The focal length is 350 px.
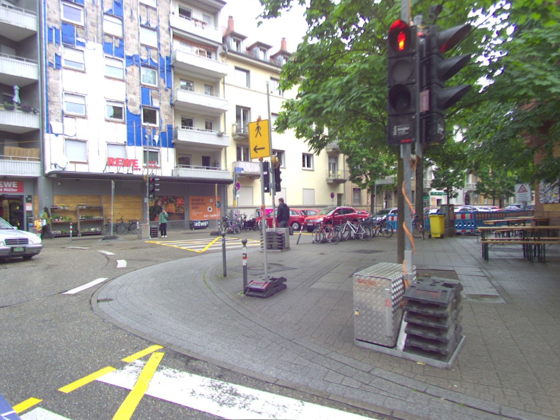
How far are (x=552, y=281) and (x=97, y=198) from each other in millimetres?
22167

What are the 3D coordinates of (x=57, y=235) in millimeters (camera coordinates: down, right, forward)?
(1438, -12749, 19206)

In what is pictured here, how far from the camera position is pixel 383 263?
898 cm

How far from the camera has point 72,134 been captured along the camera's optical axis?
67.2ft

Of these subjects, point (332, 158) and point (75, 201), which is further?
point (332, 158)

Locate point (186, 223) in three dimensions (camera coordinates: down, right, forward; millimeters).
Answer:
(988, -6972, 25563)

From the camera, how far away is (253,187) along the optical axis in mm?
30071

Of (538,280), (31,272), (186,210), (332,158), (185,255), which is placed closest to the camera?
(538,280)

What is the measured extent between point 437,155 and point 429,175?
3693 cm

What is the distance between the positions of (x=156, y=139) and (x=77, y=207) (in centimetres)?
698

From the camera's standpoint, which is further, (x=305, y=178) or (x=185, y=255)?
(x=305, y=178)

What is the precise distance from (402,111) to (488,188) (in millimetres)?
63158

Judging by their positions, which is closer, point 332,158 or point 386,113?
point 386,113

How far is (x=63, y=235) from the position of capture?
64.0 ft

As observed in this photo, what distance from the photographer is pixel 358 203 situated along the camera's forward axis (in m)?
40.8

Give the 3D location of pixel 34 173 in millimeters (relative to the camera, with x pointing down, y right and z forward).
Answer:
(-2027, -14205, 19272)

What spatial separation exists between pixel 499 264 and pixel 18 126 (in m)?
23.1

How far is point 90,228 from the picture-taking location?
21040 mm

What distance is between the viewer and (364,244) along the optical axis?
14086 mm

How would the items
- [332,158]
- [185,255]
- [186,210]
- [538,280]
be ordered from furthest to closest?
[332,158], [186,210], [185,255], [538,280]

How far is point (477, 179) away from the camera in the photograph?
64.9m

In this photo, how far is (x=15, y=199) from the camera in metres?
23.3

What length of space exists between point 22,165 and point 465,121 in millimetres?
21590
